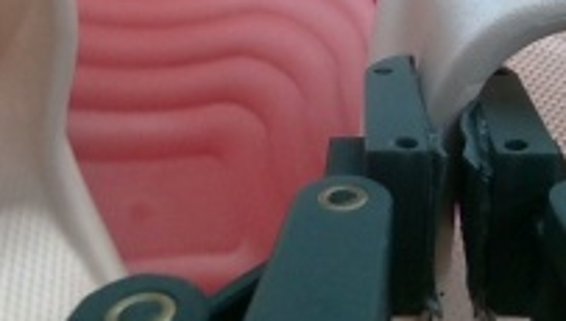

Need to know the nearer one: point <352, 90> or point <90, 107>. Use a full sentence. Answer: Of point <352, 90> and point <90, 107>, the camera is closer to point <90, 107>.
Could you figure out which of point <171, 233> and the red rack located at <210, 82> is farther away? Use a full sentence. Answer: Of the pair point <171, 233> and the red rack located at <210, 82>, the one farther out is the red rack located at <210, 82>.
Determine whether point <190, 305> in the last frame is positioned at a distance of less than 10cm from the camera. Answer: Yes.
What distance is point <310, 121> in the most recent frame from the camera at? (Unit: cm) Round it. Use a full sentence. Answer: Point <310, 121> in the most recent frame sits 24cm from the camera.
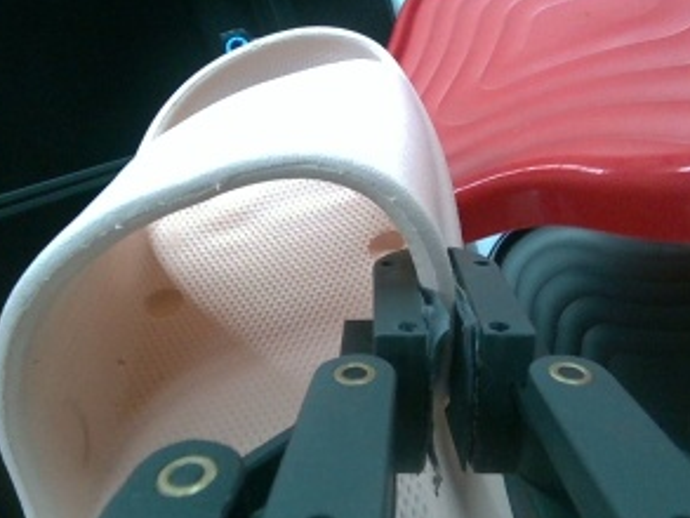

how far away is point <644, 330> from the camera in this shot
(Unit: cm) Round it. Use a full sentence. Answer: The distance from the camera to point <644, 330> is 31cm.
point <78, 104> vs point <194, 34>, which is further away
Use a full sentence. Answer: Between point <78, 104> and point <194, 34>, the one lying at greater depth is point <194, 34>.
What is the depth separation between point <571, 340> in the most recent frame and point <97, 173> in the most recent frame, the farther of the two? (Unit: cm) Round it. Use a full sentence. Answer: Along the viewing axis, point <97, 173> in the most recent frame lies beyond point <571, 340> in the most recent frame by 78cm.
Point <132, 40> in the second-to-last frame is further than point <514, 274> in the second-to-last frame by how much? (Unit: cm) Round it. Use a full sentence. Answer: Subtracting the depth of point <514, 274> in the second-to-last frame from that of point <132, 40> in the second-to-last frame gives 15cm.
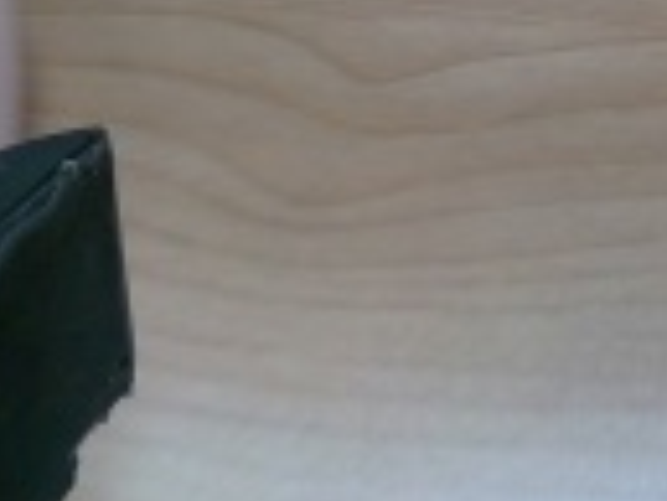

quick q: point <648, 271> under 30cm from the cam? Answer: Yes.
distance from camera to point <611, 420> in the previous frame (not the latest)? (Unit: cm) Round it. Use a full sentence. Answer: The depth of point <611, 420> in the previous frame (not the latest) is 6cm.
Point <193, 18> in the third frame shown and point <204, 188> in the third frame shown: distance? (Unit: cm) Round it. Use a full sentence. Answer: Point <193, 18> in the third frame shown and point <204, 188> in the third frame shown are 4cm apart.
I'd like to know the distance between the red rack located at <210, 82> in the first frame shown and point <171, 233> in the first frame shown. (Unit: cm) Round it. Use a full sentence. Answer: As the crow flies, the red rack located at <210, 82> in the first frame shown to point <171, 233> in the first frame shown is 6cm.
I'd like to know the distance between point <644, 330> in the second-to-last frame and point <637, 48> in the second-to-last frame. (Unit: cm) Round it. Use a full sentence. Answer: Taking depth into account, point <644, 330> in the second-to-last frame and point <637, 48> in the second-to-last frame are 18cm apart.
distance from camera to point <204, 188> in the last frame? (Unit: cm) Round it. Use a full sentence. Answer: In camera coordinates, point <204, 188> in the last frame has a depth of 18cm.
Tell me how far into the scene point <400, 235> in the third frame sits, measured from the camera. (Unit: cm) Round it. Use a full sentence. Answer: Point <400, 235> in the third frame is at a depth of 17cm.
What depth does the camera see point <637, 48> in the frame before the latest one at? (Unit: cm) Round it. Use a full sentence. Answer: Point <637, 48> in the frame before the latest one sits 21cm from the camera.
